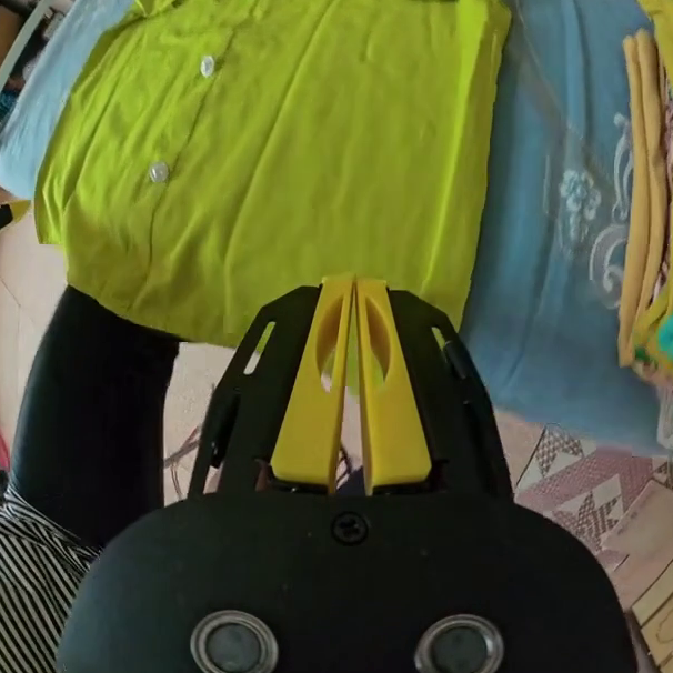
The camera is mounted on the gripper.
Q1. Determine whether pixel (317, 147) is positioned at a distance of less than 53 centimeters from the camera. True or false?
A1. True.

Q2. Pixel (78, 278) vs pixel (420, 159): how much deeper into the scene is the first? Give it in cm.
A2. About 6.5 centimeters.

Q3. the depth at pixel (253, 237)? Give it in cm.
A3. About 24.3 centimeters.

